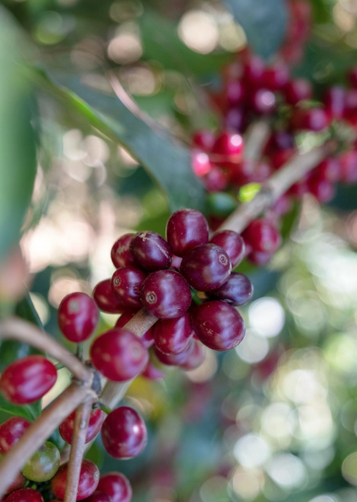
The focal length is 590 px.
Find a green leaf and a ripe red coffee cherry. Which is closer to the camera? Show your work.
Green leaf: pixel (135, 138), depth: about 21.2 cm
Ripe red coffee cherry: pixel (119, 354), depth: about 13.9 cm
Compare the depths: 13.9 < 21.2
Closer: ripe red coffee cherry
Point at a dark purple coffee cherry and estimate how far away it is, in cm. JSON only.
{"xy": [218, 325], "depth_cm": 15.7}
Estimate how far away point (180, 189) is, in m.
0.225
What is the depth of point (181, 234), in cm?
17.0
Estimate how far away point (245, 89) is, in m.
0.287
